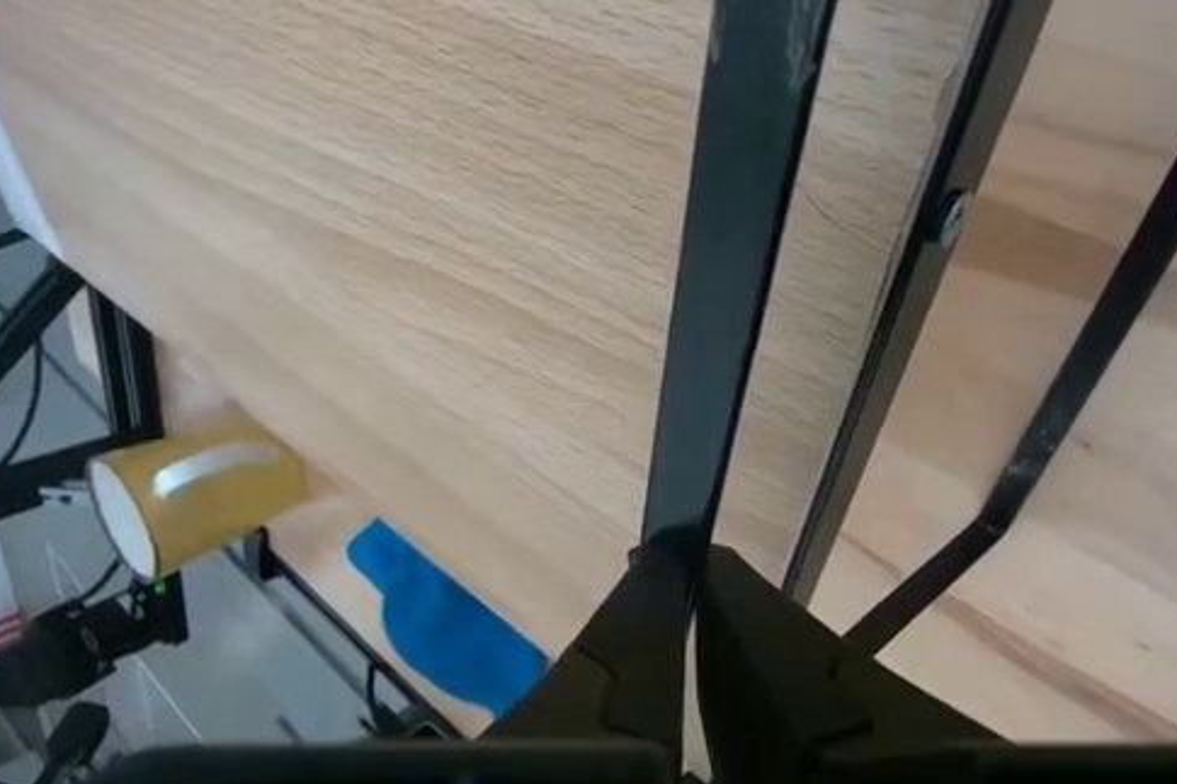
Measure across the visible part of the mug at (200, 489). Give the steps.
True size ≈ 8.0 cm
Edges: (175, 438), (227, 542)
Size in the image = √((227 − 175)² + (542 − 438)²) = 116 px
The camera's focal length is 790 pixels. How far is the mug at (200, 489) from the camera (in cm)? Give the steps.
Depth = focal length × true size ÷ size in the image = 790 × 8.0 ÷ 116 = 54.5 cm
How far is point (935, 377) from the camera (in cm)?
28.4
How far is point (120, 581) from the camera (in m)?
0.88
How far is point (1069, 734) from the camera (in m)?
0.29
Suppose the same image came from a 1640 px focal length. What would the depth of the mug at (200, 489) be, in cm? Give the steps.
Depth = focal length × true size ÷ size in the image = 1640 × 8.0 ÷ 116 = 113.1 cm
